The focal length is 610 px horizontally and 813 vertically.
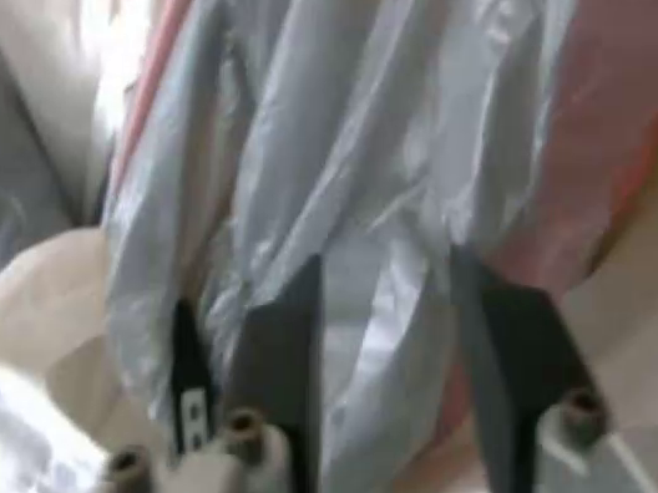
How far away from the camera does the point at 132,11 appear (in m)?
0.664

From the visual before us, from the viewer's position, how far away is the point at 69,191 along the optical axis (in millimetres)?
746

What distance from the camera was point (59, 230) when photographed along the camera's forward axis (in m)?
0.674

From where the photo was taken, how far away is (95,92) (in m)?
0.697

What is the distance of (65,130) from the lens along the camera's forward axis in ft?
2.363

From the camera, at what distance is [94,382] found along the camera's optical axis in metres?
0.417

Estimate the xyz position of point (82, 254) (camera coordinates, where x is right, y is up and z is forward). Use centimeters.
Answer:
(-19.1, -0.5, 47.6)

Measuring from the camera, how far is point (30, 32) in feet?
2.246

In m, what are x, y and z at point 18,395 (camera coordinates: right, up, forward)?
(-0.200, -0.072, 0.395)

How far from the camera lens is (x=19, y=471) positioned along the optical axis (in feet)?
1.419

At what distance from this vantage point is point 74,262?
0.465 meters

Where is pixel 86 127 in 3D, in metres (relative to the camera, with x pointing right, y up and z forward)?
(-0.282, 0.104, 0.712)
